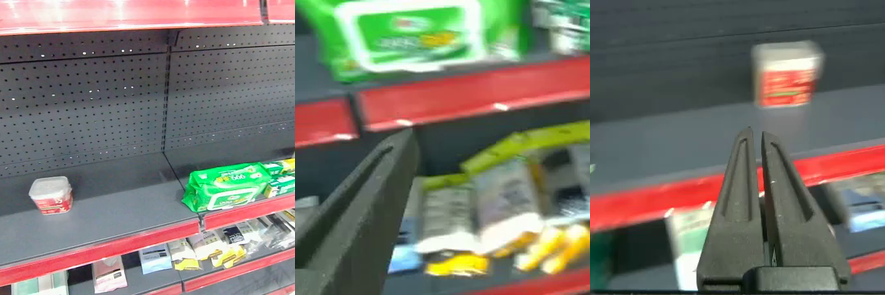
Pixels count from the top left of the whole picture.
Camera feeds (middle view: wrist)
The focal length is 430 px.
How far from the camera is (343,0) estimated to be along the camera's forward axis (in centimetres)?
38.9

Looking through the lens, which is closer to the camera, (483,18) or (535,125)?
(483,18)

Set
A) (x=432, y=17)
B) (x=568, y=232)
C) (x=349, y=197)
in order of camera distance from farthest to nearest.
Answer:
(x=568, y=232) > (x=432, y=17) > (x=349, y=197)

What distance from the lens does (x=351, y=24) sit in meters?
0.399

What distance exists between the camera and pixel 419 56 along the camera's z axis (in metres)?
0.418

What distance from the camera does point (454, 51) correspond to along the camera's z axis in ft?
1.359

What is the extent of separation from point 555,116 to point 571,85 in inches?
15.90

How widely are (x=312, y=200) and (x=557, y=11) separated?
2.254ft

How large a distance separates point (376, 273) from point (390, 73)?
347mm

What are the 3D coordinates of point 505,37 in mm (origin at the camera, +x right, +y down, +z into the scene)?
(61, -105, 413)

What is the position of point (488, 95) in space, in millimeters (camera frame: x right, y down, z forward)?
(47, -51, 436)

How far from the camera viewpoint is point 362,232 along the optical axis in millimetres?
98

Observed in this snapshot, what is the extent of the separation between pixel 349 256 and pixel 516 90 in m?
0.364

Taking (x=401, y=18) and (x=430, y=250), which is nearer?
(x=401, y=18)

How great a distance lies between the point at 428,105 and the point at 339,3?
0.379 feet

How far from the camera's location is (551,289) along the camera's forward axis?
27.94 inches

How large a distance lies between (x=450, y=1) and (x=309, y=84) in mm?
171

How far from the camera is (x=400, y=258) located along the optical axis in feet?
2.479

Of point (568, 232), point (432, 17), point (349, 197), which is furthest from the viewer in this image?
point (568, 232)

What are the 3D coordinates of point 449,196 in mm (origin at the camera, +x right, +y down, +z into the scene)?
(16, 92, 823)

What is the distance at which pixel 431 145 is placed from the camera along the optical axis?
0.869m

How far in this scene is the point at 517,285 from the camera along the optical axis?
2.327 ft
